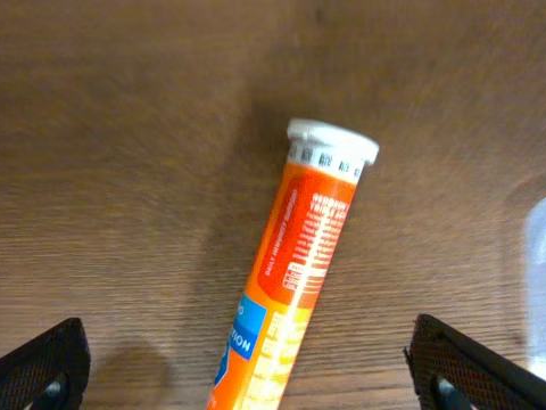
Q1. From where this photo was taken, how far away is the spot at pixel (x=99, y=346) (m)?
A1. 0.169 m.

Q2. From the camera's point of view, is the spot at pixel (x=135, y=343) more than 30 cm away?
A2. No.

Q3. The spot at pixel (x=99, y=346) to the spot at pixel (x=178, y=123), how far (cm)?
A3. 11.1 cm.

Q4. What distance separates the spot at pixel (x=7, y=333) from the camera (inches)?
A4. 6.7 in.

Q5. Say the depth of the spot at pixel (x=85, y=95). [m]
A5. 0.167 m.

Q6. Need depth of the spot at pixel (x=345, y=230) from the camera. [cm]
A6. 16.6 cm.

